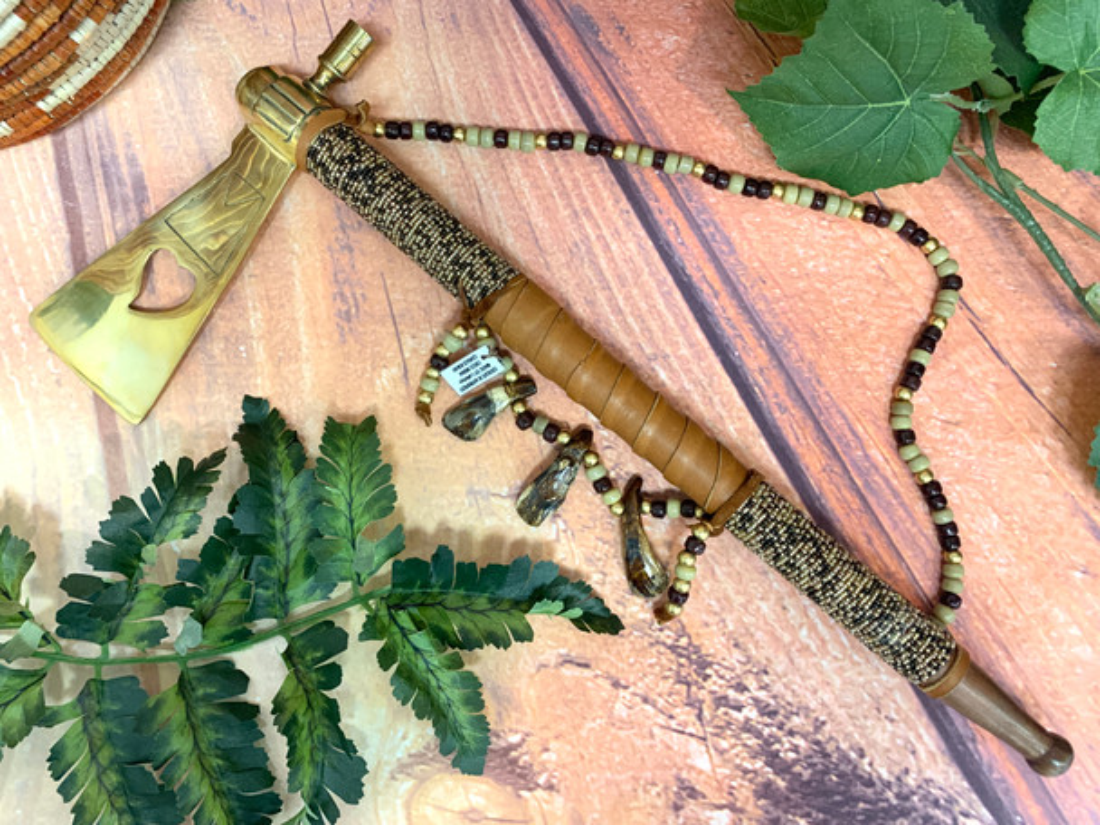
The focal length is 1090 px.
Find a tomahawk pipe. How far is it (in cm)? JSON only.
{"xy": [518, 319], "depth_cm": 49.1}
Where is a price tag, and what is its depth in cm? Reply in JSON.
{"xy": [473, 369], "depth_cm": 51.1}
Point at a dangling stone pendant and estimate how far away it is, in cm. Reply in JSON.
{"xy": [639, 545], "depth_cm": 49.7}
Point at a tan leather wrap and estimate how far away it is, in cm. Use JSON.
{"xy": [614, 393], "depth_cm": 48.6}
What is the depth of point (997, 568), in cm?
50.3
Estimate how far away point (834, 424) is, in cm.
51.6
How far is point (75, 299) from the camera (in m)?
0.52
